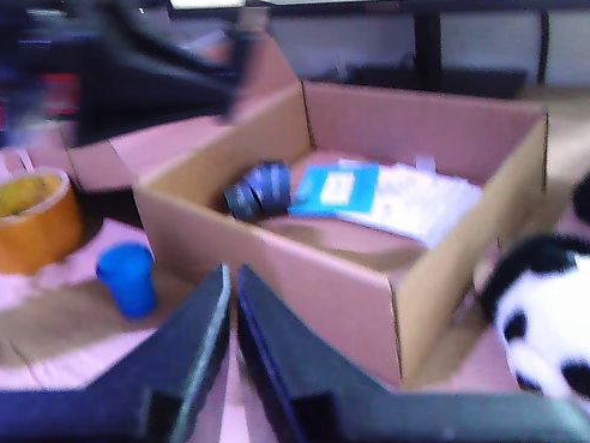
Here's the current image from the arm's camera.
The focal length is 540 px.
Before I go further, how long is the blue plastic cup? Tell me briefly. Approximately 49 millimeters.
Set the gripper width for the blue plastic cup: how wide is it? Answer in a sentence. I'd estimate 30 millimeters.
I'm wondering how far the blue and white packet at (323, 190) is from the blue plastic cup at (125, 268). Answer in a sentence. I'd say 183 millimeters.
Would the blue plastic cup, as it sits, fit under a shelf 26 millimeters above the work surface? no
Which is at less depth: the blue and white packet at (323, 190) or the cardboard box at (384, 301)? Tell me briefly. The cardboard box, it seems.
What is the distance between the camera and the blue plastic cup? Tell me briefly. Close to 346 millimeters.
